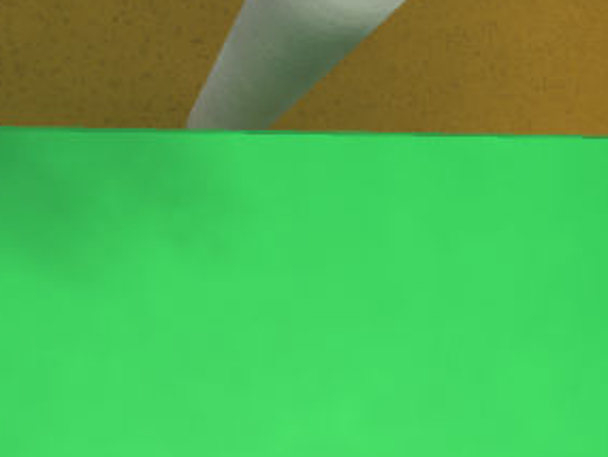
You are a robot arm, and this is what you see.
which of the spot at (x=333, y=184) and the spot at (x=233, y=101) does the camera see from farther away The spot at (x=233, y=101).
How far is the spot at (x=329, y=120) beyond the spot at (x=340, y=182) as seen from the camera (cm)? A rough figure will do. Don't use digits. Sixty-nine centimetres.
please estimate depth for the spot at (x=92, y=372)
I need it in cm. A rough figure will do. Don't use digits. Twenty-one centimetres.
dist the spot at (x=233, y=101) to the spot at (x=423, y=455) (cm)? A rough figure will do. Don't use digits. Forty-four centimetres.
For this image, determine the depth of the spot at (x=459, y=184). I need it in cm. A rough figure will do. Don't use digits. Twenty-five centimetres.
